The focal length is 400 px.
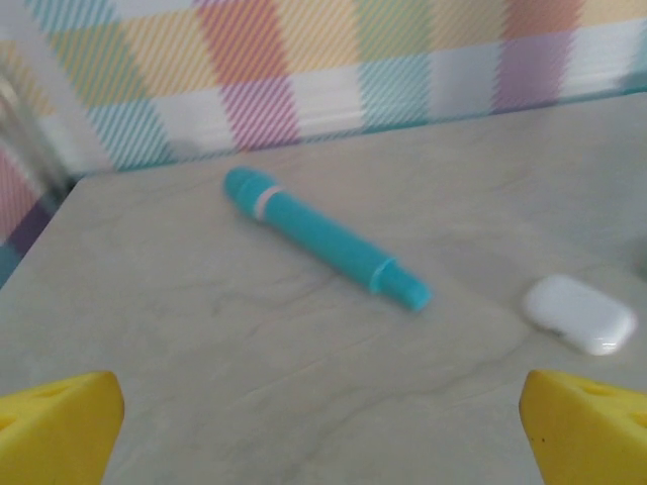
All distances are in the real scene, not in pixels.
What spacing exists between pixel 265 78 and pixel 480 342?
1.284ft

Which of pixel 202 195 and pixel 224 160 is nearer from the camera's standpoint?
pixel 202 195

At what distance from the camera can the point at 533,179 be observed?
1.290 feet

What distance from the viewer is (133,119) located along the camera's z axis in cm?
51.2

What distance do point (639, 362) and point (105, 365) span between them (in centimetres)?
36.4

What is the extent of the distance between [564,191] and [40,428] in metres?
0.42

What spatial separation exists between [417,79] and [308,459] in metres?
0.45

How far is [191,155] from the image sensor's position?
1.801 feet

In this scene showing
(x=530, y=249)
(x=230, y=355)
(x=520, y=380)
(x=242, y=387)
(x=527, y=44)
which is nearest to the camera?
(x=520, y=380)

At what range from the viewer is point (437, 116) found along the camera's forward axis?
1.752 feet

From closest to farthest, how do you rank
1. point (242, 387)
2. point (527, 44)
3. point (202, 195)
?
point (242, 387) < point (202, 195) < point (527, 44)

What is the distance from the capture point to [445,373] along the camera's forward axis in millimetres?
256

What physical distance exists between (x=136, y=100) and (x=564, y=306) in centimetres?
50.8

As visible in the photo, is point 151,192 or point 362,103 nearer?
point 151,192

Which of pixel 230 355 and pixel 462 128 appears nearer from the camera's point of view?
pixel 230 355

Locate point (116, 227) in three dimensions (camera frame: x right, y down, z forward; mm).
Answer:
(-219, -17, 430)

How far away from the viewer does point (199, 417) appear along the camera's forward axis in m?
0.26

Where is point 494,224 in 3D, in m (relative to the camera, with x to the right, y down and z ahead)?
(0.158, -0.017, 0.353)

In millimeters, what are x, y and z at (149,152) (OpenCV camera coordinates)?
(-231, -126, 542)

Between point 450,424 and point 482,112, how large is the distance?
0.44 meters

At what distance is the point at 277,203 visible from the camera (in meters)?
0.36

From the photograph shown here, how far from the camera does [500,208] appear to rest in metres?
0.37

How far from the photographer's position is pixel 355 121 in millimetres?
532
